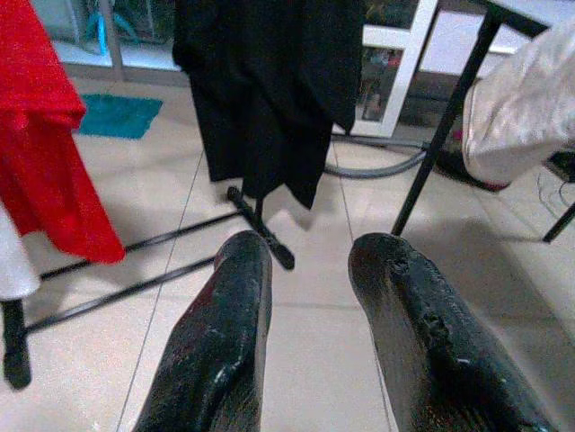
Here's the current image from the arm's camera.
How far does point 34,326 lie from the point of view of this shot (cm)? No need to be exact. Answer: 78 centimeters from the camera.
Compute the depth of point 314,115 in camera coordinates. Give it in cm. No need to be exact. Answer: It's about 77 centimeters away.
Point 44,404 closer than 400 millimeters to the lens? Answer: No
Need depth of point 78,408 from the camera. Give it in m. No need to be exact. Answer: The depth is 0.67 meters.
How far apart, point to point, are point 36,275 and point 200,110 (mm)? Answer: About 482 millimeters, straight-line.
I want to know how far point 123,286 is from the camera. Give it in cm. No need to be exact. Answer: Somewhere near 87 centimeters.
